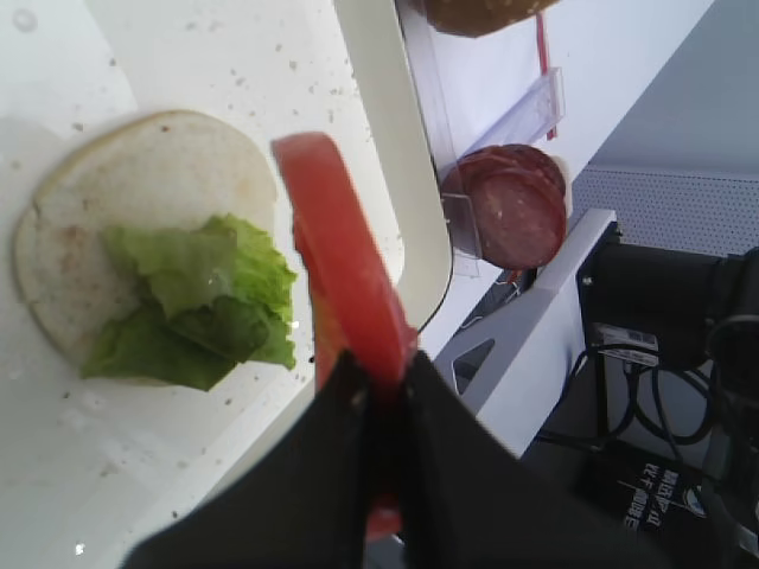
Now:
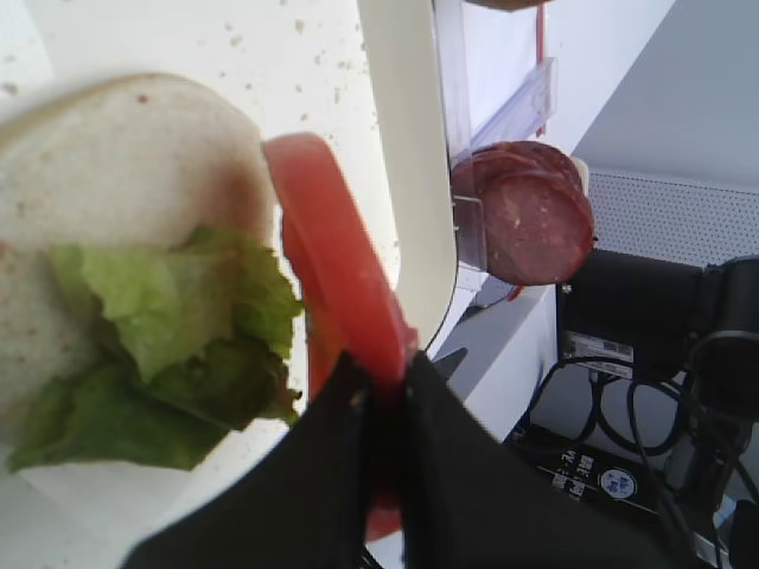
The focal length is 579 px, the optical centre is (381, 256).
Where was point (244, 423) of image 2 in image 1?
[246, 357]
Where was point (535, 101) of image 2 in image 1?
[541, 107]
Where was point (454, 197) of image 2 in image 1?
[443, 194]
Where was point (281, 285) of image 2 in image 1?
[275, 257]
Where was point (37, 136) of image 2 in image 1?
[95, 156]
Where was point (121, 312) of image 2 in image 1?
[150, 271]
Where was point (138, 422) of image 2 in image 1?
[167, 352]
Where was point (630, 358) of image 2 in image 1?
[654, 347]
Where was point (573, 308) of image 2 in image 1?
[596, 300]
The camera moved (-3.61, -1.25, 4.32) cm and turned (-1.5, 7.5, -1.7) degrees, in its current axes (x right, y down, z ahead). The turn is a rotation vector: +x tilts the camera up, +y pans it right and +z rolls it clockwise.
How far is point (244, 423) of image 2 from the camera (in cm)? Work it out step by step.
In image 1: (246, 357)
Lens distortion: small
Corrected for the turn = (246, 357) rotated by (1.5, -7.5, 1.7) degrees = (161, 340)
Disparity in x = 161 - 244 = -83 px
Pixels from centre = 161 - 381 = -220 px
Depth = (focal length × move right - pixels from centre × move ahead) / disparity = (579 × (-3.61) - (-220) × 4.32) / (-83) = (-2090.19 - (-950.4)) / (-83) = -1139.79 / (-83) = 13.7 cm
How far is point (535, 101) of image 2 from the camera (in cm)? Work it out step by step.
In image 1: (541, 107)
Lens distortion: small
Corrected for the turn = (541, 107) rotated by (1.5, -7.5, 1.7) degrees = (467, 99)
Disparity in x = 467 - 535 = -68 px
Pixels from centre = 467 - 381 = 86 px
Depth = (focal length × move right - pixels from centre × move ahead) / disparity = (579 × (-3.61) - 86 × 4.32) / (-68) = (-2090.19 - 371.52) / (-68) = -2461.71 / (-68) = 36.2 cm
